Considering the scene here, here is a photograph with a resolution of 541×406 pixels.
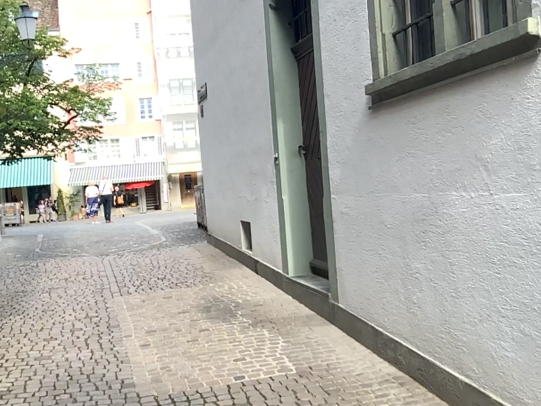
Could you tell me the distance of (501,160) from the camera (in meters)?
3.51

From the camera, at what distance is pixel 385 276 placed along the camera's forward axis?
16.6ft

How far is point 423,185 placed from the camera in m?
4.35

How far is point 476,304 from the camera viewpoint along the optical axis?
12.6ft

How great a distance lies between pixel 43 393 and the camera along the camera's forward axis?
15.9 ft

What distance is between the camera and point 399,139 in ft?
15.2

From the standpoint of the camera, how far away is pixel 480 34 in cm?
374

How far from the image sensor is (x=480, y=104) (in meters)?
3.67

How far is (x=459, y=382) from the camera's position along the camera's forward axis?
4.08 m
